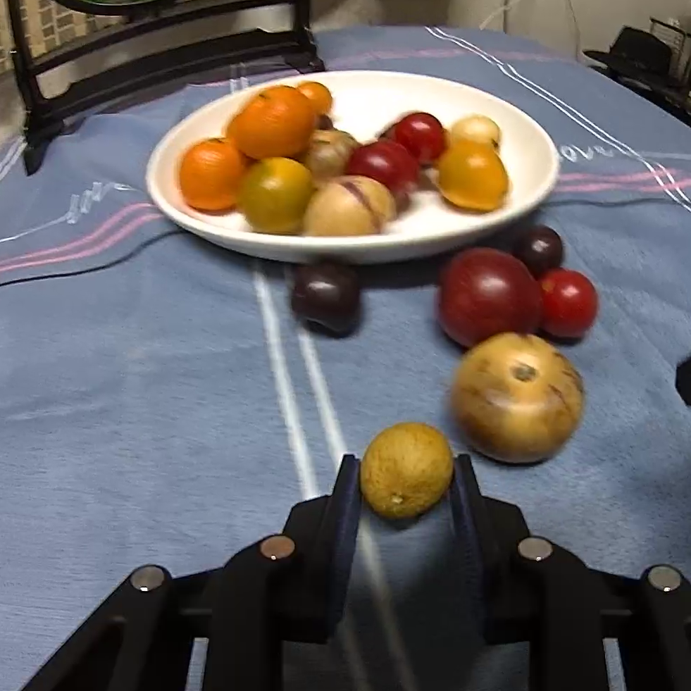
Q1. Give me the width of the small yellow fruit located at <409, 463>, please. [centimetres] Just the number.
A1. 2.4

Q2. Which of the tan fruit located at <515, 390> and the black stand located at <170, 60> is at the front, depth-wise?
A2. tan fruit

Q3. How far is the black stand located at <170, 60> to the tan fruit located at <515, 390>? [centimetres] Just the number.
A3. 51.4

Q4. From the small yellow fruit located at <409, 463>, how far is the white plate located at <370, 101>? [centimetres] Just the number.
A4. 31.6

